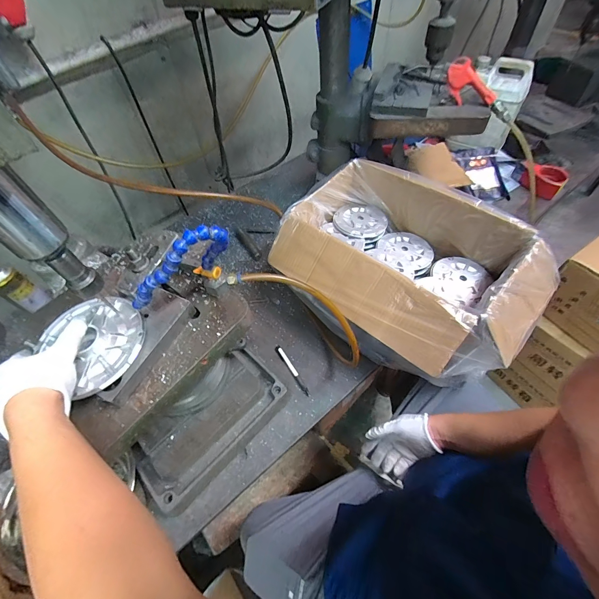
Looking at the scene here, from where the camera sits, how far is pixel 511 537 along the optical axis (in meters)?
0.241

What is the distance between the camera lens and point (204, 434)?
1.908ft

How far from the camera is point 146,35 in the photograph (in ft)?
2.628

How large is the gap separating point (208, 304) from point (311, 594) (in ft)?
1.499

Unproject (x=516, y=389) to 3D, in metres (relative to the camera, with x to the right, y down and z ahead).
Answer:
(0.824, 0.342, 1.183)

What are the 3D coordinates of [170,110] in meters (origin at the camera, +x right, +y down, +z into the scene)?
(-0.409, -0.600, 0.991)

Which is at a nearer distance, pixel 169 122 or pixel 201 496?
pixel 201 496

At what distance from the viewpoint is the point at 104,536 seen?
236mm

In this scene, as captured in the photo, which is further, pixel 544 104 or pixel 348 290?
pixel 544 104

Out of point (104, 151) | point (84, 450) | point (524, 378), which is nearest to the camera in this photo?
point (84, 450)

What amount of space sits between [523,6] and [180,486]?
5.582 ft

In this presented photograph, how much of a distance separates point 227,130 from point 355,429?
4.146 ft

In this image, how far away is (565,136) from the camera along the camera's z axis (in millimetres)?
1199

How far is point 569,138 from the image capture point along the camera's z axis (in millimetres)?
1227

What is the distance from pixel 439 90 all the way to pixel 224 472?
38.24 inches

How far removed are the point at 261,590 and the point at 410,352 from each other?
48.0 centimetres

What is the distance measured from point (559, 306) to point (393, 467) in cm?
73.3

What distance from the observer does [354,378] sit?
2.263 feet

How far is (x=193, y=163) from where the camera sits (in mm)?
1128

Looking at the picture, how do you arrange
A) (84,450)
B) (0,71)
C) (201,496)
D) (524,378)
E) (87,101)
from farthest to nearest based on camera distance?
(524,378) > (87,101) > (201,496) > (84,450) > (0,71)

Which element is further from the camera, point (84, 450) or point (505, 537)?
point (84, 450)

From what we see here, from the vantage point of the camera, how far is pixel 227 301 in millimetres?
450

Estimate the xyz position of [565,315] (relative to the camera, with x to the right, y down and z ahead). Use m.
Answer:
(0.769, 0.046, 0.903)
